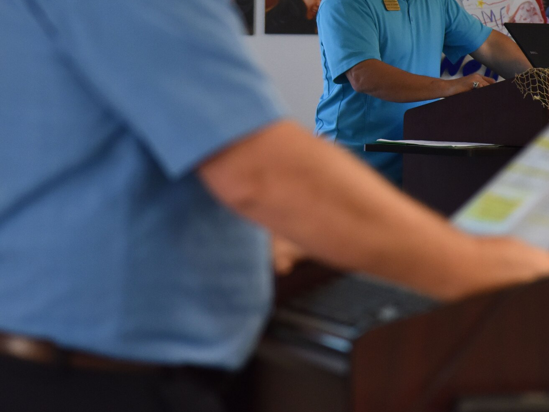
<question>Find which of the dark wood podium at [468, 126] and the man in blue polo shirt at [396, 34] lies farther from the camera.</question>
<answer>The man in blue polo shirt</answer>
